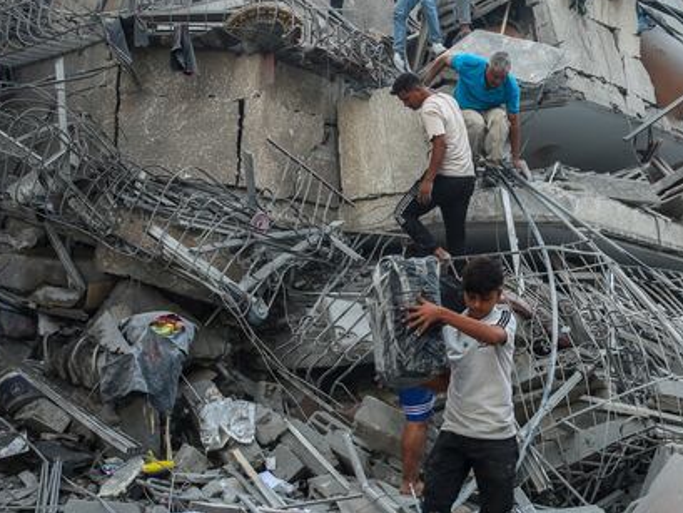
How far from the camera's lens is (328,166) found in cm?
947

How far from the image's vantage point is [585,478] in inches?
256

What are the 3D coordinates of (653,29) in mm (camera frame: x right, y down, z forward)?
(3496, -2551, 12545)

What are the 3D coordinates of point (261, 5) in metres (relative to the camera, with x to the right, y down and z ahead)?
(-0.60, -1.91, 8.81)

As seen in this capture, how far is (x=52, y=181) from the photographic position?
27.5 ft

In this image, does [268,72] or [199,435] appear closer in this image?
[199,435]

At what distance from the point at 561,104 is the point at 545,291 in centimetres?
310

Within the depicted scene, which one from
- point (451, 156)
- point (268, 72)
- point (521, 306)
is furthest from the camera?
point (268, 72)

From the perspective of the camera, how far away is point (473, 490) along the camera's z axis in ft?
20.7

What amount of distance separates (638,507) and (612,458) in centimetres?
80

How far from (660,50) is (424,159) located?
4679 mm

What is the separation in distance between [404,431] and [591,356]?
1253mm

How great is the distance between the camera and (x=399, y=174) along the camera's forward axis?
9.10 metres

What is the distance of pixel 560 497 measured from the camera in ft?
21.3

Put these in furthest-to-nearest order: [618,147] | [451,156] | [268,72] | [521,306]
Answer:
[618,147] > [268,72] > [451,156] > [521,306]

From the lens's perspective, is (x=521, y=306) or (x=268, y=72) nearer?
(x=521, y=306)

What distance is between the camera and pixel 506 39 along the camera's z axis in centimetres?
964

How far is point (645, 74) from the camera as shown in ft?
38.4

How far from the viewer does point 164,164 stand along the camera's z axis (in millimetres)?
9497

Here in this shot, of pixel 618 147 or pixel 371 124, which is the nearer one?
pixel 371 124

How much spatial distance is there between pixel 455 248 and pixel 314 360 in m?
1.27

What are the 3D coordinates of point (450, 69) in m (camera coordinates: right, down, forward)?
(0.92, -1.59, 9.65)

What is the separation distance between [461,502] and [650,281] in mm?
2747
